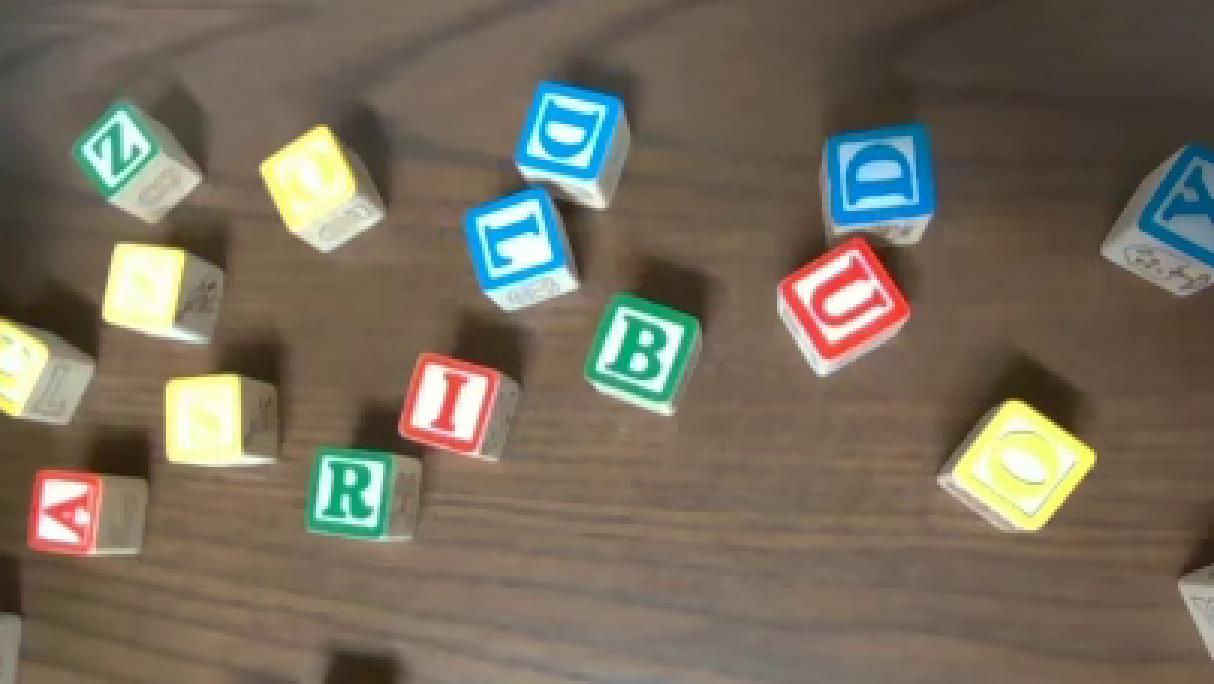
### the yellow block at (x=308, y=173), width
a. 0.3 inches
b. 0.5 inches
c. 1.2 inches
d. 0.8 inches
c

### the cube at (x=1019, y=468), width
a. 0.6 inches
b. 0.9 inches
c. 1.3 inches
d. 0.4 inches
c

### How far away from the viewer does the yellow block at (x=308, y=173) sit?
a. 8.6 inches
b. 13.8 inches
b

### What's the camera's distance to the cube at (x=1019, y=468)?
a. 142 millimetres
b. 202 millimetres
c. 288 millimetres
c

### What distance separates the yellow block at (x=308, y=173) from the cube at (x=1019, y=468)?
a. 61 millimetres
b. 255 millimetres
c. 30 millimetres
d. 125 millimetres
b

